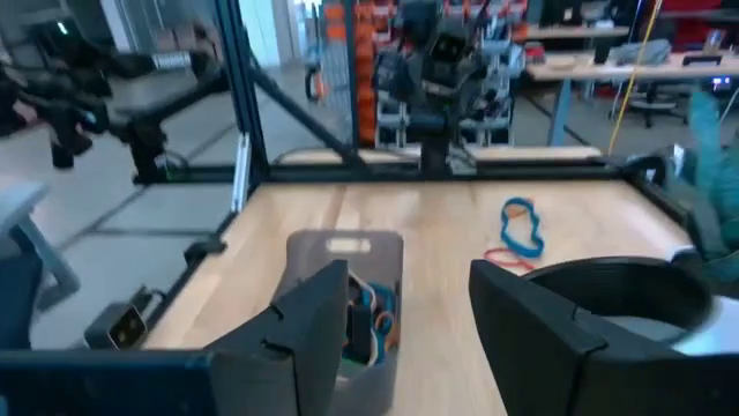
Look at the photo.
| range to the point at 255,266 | 52.6 cm |
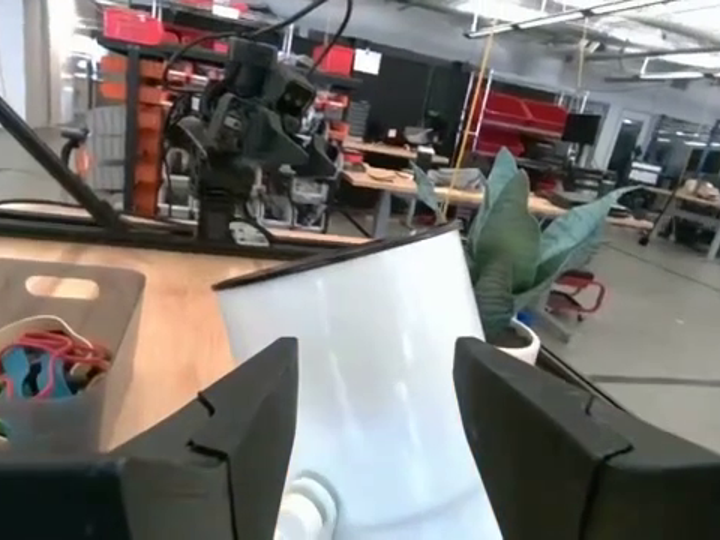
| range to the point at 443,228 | 18.3 cm |
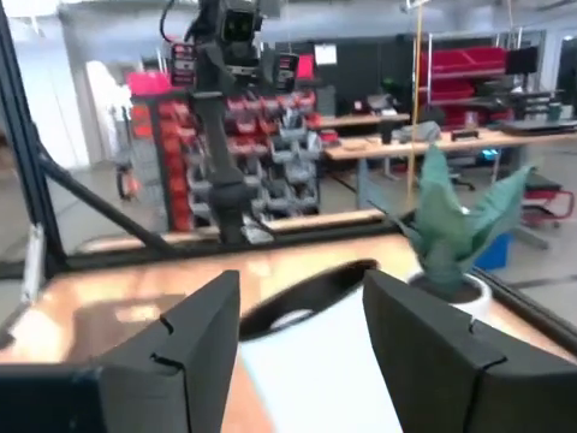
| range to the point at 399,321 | 8.5 cm |
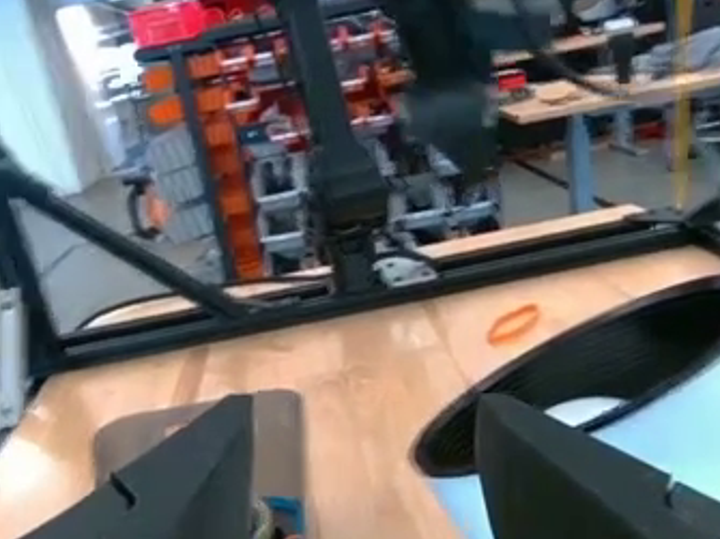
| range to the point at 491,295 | 74.3 cm |
